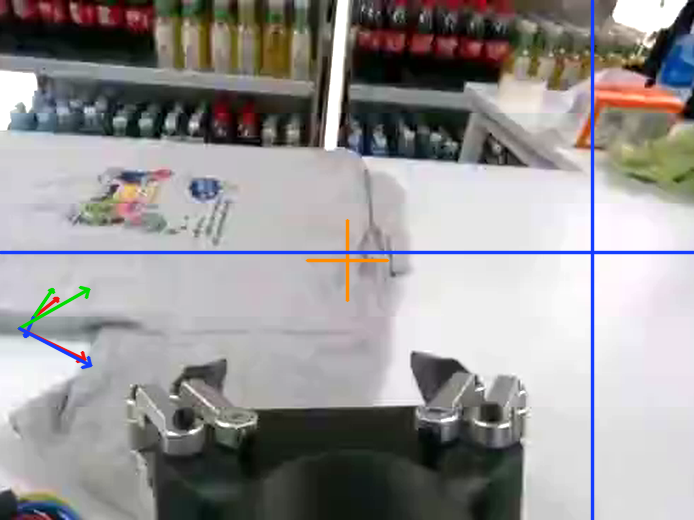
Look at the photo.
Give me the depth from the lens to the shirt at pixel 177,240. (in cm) 41.0
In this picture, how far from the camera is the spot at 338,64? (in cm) 117.0
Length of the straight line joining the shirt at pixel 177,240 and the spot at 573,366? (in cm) 33.4
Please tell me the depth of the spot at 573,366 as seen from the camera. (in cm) 34.6
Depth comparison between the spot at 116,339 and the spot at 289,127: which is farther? spot at 289,127
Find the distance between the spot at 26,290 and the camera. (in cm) 32.5
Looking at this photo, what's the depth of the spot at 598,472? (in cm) 27.2
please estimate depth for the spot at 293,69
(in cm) 128.3
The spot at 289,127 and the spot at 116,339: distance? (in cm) 120.3
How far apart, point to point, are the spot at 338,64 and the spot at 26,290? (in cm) 100.9
